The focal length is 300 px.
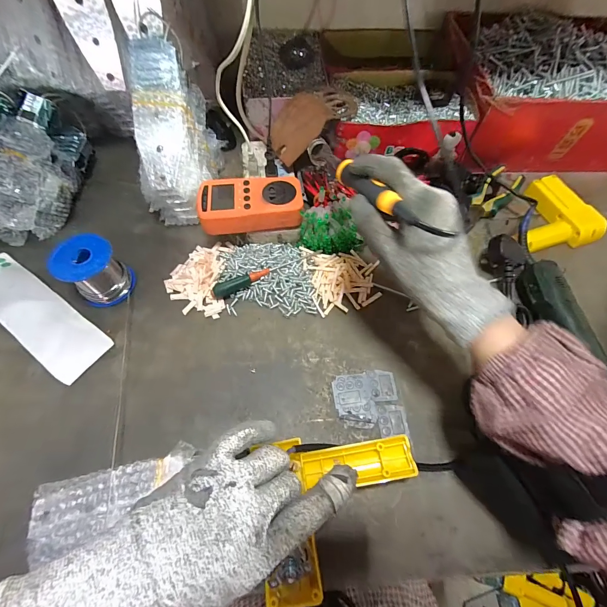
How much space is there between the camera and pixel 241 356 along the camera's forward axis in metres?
0.345

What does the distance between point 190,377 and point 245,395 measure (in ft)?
0.211

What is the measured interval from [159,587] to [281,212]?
0.338 m

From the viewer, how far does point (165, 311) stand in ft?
1.225

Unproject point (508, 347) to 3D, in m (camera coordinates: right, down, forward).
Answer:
(0.146, 0.031, 0.218)

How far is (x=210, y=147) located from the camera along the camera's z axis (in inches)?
18.03

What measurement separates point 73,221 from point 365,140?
0.437 meters

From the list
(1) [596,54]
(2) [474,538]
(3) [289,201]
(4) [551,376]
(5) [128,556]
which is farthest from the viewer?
(1) [596,54]

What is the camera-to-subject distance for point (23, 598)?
154mm

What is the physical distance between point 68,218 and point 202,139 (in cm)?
22.2

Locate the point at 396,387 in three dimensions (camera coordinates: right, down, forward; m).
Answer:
(0.103, 0.092, 0.336)

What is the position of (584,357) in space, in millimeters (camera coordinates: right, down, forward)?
(202, 38, 218)

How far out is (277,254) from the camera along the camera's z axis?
399mm

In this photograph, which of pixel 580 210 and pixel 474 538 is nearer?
pixel 474 538

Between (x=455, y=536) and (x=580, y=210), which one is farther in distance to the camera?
(x=580, y=210)

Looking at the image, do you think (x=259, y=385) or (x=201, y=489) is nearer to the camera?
(x=201, y=489)

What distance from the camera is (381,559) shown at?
0.263 m

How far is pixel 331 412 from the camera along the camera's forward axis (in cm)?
32.1

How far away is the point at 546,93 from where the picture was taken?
0.439 metres

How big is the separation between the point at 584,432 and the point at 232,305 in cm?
33.2

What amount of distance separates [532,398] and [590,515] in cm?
8.5

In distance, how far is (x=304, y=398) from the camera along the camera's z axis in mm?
329

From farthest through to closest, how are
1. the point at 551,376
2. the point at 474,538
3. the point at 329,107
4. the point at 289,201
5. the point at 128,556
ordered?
the point at 329,107
the point at 289,201
the point at 474,538
the point at 551,376
the point at 128,556
